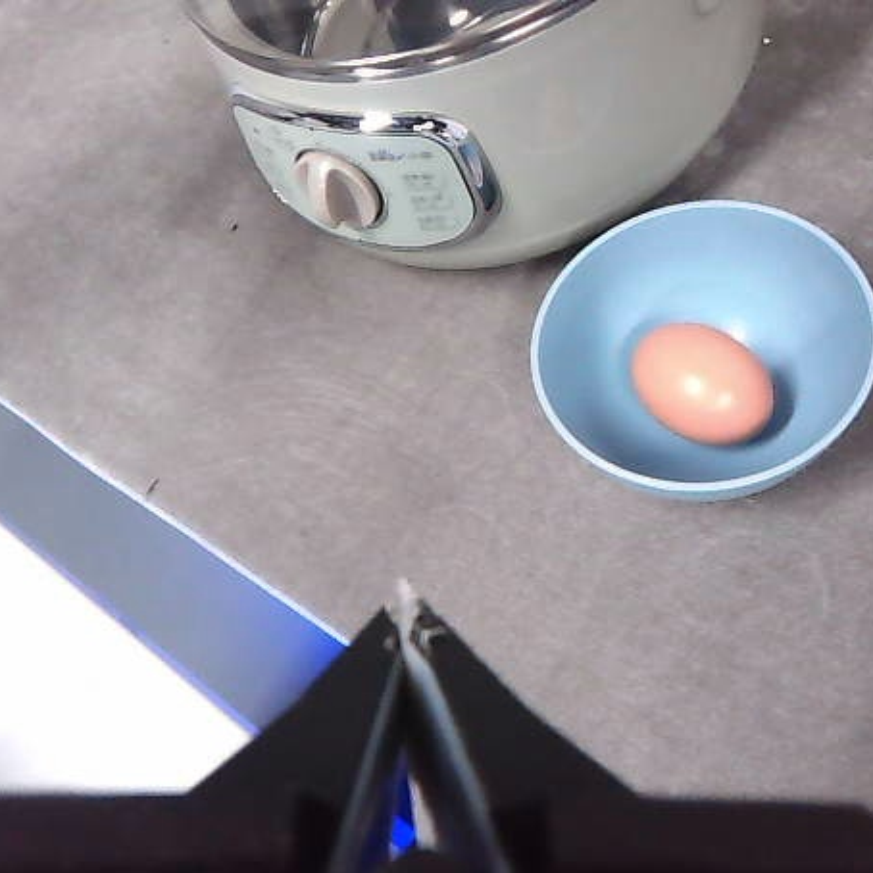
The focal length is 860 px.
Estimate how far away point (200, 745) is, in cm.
38.1
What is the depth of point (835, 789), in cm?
29.7
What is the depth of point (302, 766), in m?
0.083
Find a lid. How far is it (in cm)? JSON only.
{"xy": [322, 39], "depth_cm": 42.8}
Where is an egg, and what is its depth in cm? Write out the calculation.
Pixel: (697, 379)
Endpoints: (641, 343), (764, 425)
Apparent size = √((764 - 641)² + (425 - 343)²) = 148 px
Physical size ≈ 5.6 cm
Depth = focal length · physical size / apparent size = 860 · 5.6 / 148 = 32.5 cm
